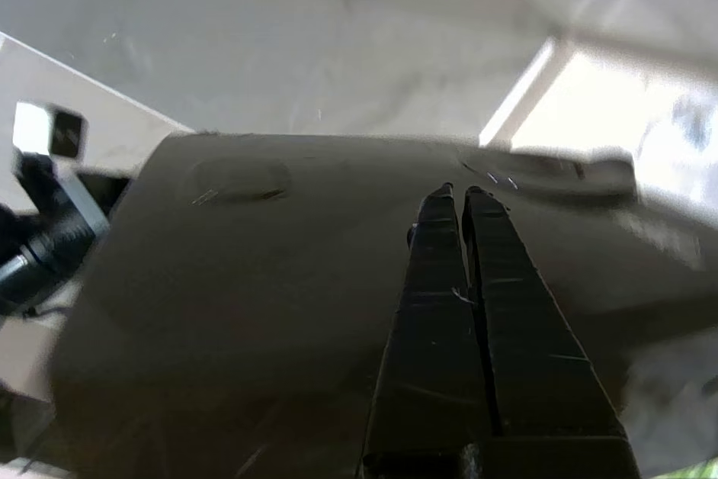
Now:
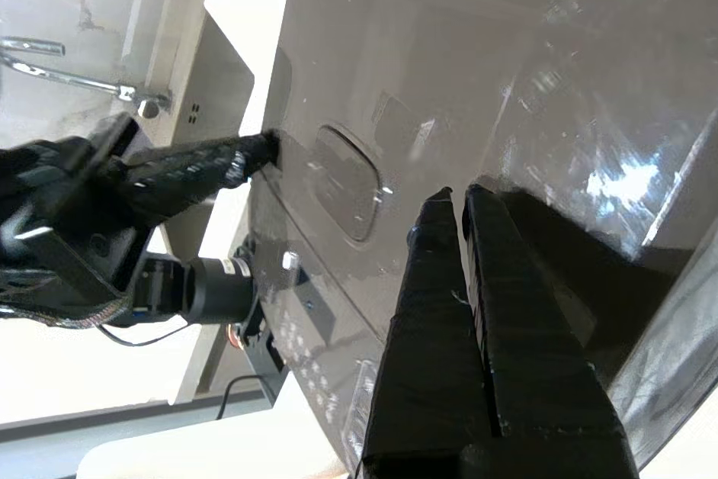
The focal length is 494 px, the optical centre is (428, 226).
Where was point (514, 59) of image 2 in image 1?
out of view
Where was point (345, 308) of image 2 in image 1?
out of view
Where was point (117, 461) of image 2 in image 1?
out of view
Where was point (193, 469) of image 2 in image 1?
out of view
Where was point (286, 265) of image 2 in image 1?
out of view
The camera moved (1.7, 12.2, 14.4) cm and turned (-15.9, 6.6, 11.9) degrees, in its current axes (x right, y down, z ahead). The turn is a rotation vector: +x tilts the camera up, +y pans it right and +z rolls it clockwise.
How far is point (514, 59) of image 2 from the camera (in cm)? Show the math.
In image 1: out of view, so can't triangulate
Estimated depth ≈ 14.8 cm
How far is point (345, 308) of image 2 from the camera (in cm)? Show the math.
In image 1: out of view, so can't triangulate
Estimated depth ≈ 21.8 cm
